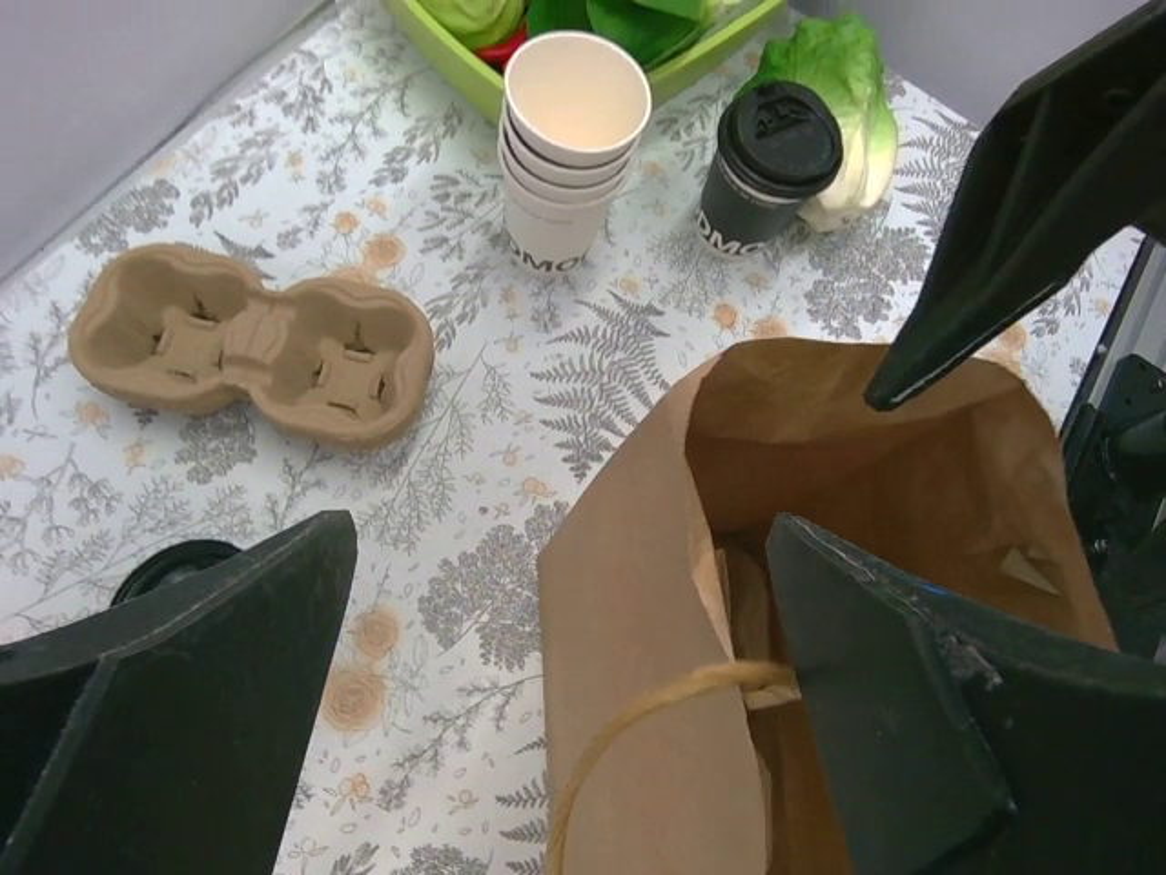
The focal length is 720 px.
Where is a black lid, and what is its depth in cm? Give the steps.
Location: (778, 137)
Edge pixels: (718, 140), (840, 140)
Apparent size = 840 - 718 = 122 px
Actual size ≈ 8.7 cm
Distance from the camera = focal length · actual size / apparent size = 720 · 8.7 / 122 = 51.3 cm
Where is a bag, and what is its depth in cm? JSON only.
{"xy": [944, 487], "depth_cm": 26.2}
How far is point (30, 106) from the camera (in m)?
0.463
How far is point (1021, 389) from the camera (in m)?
0.230
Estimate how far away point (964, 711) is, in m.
0.078
